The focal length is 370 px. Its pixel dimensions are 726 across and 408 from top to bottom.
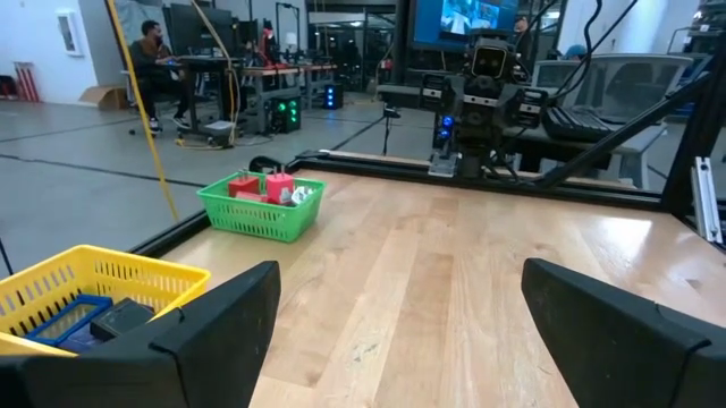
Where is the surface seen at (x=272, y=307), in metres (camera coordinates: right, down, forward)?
(-0.025, 0.027, 0.100)

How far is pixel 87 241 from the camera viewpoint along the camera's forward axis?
7.018 feet

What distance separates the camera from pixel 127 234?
2.261 meters

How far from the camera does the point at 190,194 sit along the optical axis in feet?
9.658

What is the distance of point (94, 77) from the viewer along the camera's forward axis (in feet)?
17.371

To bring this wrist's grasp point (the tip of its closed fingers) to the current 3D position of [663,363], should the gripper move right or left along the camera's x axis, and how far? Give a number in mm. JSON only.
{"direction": "right", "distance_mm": 40}

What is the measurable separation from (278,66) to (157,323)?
504.1 cm

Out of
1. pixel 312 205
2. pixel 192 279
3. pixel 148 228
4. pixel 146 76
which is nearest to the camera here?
pixel 192 279

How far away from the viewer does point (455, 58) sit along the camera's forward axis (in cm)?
124.1

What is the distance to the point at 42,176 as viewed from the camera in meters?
3.127

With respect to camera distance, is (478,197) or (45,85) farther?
(45,85)

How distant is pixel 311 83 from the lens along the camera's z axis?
16.945ft

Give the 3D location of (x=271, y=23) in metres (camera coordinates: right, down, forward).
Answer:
(-1.254, -2.455, 4.857)

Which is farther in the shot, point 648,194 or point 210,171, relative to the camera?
point 210,171

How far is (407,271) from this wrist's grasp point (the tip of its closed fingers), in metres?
0.347

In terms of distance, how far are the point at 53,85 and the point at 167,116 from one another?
6.294ft

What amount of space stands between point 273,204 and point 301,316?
20.0 cm

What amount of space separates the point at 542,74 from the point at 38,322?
324.1cm

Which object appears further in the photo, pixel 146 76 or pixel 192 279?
pixel 146 76

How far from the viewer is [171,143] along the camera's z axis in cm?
432.4

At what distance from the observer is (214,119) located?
4.664 m

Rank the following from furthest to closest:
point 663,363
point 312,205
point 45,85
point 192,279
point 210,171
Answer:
point 45,85 > point 210,171 > point 312,205 > point 192,279 > point 663,363

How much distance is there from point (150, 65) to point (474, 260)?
4.931 m

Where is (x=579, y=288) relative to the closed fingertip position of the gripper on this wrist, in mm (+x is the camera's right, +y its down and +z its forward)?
(38, -1, -27)

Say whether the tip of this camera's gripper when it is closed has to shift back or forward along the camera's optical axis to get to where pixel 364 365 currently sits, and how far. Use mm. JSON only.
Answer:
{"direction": "forward", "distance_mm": 203}

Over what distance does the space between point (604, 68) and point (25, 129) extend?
576.1 cm

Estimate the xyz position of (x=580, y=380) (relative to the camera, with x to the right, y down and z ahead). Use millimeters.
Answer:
(49, 39, 83)
